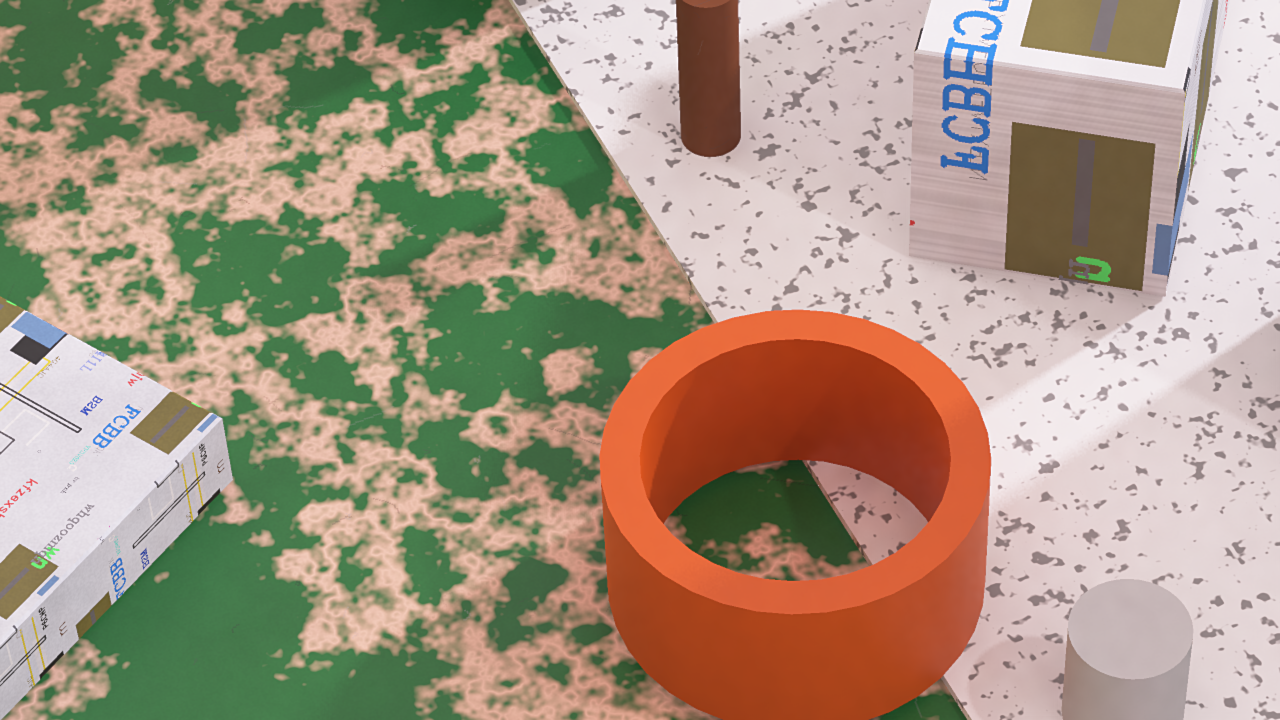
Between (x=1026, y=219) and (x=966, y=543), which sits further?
(x=1026, y=219)

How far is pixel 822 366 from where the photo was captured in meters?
1.035

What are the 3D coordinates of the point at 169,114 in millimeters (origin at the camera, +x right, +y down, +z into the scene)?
(-132, -69, 1156)

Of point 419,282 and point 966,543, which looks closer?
point 966,543

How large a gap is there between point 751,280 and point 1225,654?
0.564 feet

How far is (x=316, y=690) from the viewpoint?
1025mm

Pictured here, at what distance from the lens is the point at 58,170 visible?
1.144 metres

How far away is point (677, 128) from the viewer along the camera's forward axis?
3.748 ft

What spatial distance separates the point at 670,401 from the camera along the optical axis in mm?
1022

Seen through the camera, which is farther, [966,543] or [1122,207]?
[1122,207]

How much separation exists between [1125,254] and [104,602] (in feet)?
0.927

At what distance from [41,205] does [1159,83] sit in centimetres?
31.3

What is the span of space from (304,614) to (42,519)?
0.070m

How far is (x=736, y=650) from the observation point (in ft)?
3.241

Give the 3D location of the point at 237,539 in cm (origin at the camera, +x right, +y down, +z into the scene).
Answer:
(-10.4, 4.6, 105.7)

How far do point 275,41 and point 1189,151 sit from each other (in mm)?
265

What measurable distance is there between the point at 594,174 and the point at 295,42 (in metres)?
0.101

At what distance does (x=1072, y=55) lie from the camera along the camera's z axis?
104.5cm

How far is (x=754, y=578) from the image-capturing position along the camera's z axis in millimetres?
980

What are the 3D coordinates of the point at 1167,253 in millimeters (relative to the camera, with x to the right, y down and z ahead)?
(139, -28, 1082)

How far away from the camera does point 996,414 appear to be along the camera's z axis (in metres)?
1.072
